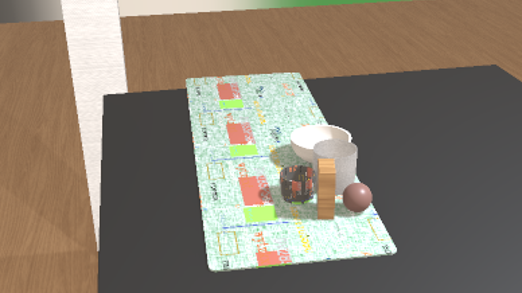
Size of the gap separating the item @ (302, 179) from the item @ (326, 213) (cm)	1
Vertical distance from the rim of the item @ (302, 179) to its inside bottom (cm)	3
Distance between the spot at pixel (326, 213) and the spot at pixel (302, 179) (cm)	9
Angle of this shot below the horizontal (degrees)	25
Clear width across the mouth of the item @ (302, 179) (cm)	5
